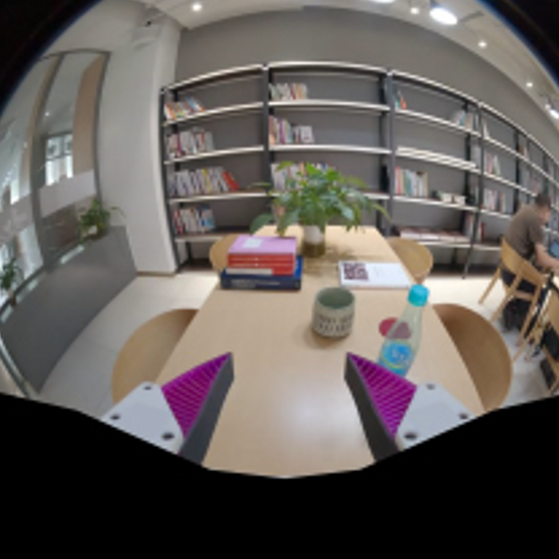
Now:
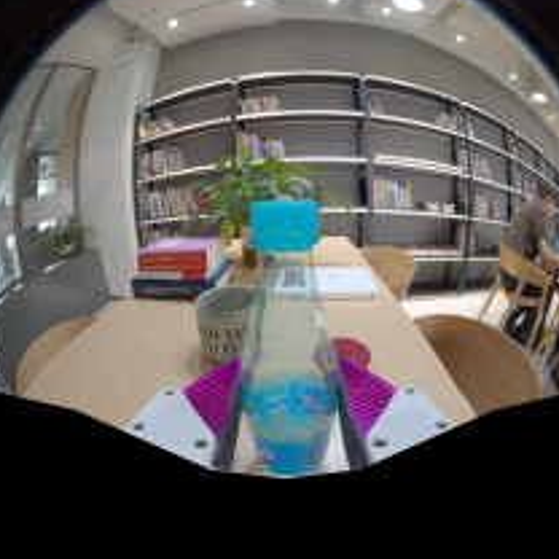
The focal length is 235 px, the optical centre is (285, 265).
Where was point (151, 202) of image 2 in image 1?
[180, 181]
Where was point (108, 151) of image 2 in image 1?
[133, 133]
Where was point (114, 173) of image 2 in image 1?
[140, 154]
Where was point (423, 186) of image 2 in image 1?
[438, 177]
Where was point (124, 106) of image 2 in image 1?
[147, 88]
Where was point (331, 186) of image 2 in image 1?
[355, 171]
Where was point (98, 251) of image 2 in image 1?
[124, 230]
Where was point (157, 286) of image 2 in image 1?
[248, 280]
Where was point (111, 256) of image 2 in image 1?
[138, 234]
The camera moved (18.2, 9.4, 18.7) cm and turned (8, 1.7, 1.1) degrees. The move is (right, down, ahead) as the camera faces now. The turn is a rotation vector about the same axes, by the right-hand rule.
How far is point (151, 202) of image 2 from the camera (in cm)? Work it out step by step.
Match in image 1: (180, 181)
Lens distortion: too large to triangulate
Estimated depth ≈ 201.1 cm
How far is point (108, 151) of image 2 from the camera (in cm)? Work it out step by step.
Match in image 1: (133, 133)
Lens distortion: too large to triangulate
Estimated depth ≈ 165.9 cm
